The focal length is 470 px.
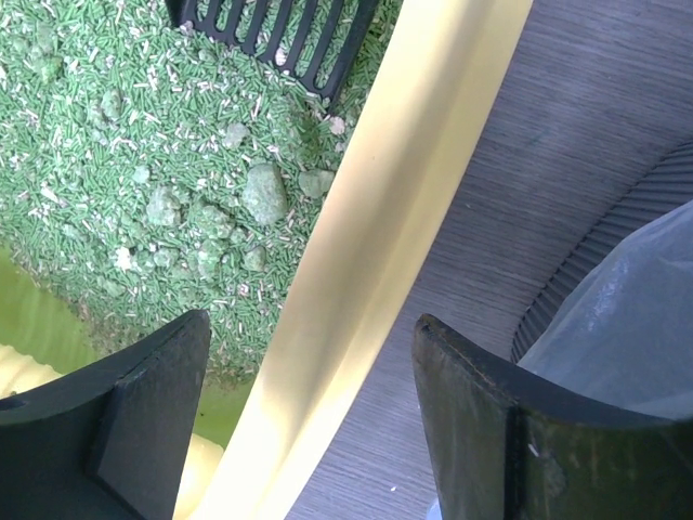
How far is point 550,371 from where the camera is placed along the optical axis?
0.158 metres

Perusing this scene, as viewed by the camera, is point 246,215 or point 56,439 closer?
point 56,439

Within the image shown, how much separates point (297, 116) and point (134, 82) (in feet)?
0.303

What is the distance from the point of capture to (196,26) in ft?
0.778

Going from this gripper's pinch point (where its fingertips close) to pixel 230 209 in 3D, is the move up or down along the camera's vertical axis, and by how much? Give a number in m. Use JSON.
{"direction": "up", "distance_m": 0.048}

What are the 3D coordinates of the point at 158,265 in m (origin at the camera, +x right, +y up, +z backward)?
(-0.111, -0.003, -0.269)

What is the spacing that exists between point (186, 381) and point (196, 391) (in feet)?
0.034

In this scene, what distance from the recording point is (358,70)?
9.32 inches

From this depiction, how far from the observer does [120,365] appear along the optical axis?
0.312 feet

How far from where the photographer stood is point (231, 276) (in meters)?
0.265

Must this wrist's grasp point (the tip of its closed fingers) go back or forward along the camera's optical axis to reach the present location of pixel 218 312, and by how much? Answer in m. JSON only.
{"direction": "forward", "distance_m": 0.121}

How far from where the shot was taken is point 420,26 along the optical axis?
112 millimetres

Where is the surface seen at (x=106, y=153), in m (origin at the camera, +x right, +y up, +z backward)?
(-0.137, 0.061, -0.259)

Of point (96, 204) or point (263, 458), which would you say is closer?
point (263, 458)

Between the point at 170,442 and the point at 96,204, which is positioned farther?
the point at 96,204

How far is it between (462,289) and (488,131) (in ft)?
0.282

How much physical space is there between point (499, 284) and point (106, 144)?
235mm

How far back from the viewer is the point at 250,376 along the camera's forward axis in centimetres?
27.7

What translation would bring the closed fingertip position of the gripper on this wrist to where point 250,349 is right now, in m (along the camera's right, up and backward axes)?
(-0.044, -0.033, -0.124)

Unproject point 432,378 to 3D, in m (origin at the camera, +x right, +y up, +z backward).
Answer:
(0.022, -0.031, -0.125)

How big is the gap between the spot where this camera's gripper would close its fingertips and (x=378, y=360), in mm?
141

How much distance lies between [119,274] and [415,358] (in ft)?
0.667

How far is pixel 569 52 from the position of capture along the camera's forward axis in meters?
0.239

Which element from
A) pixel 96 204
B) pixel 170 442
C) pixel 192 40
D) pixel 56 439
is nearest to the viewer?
pixel 56 439

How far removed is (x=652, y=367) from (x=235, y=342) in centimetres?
20.7

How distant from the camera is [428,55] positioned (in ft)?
0.375

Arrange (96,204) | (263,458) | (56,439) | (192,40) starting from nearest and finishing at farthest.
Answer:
(56,439), (263,458), (192,40), (96,204)
